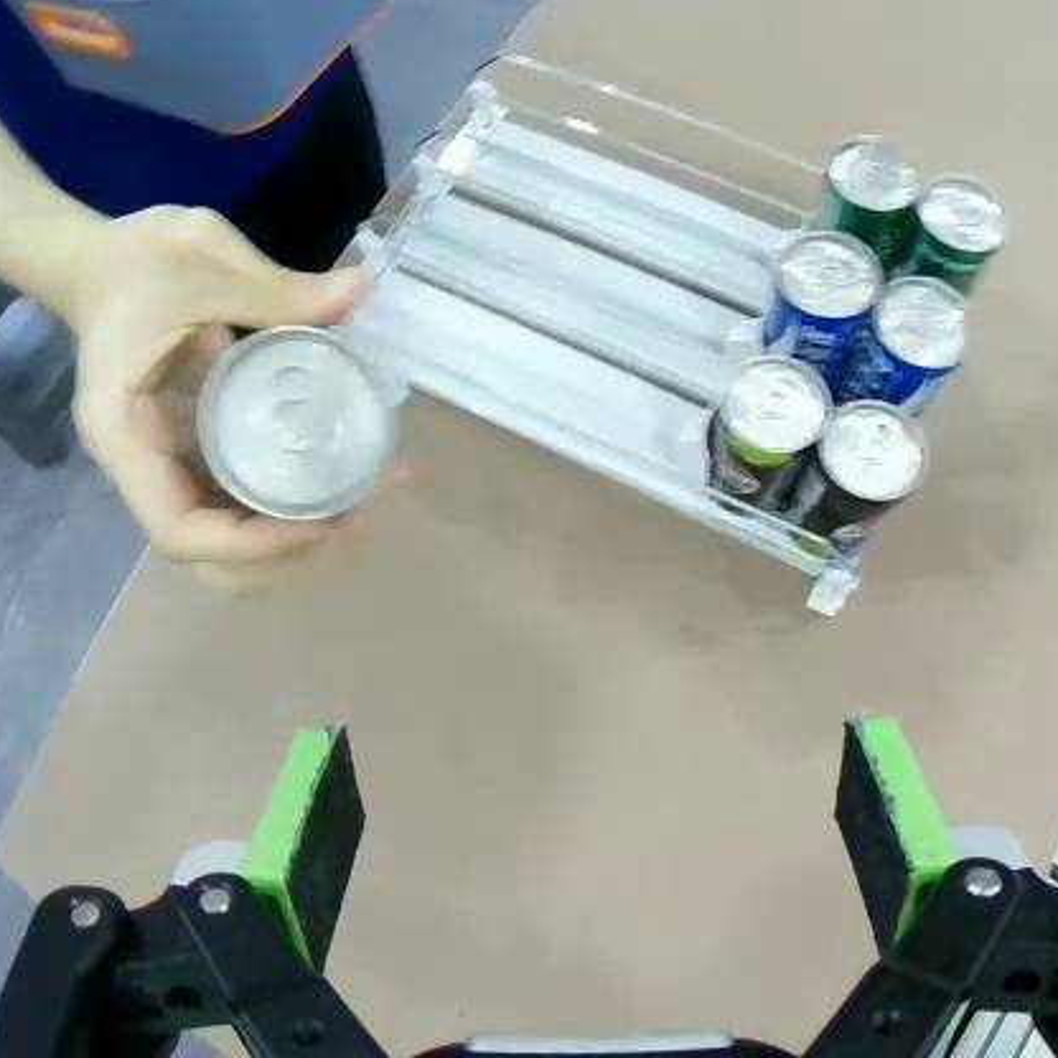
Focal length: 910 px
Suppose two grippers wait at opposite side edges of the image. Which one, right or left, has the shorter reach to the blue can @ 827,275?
right
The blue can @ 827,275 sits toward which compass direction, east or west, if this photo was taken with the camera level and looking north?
east
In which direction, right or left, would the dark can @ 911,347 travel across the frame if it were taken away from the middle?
right
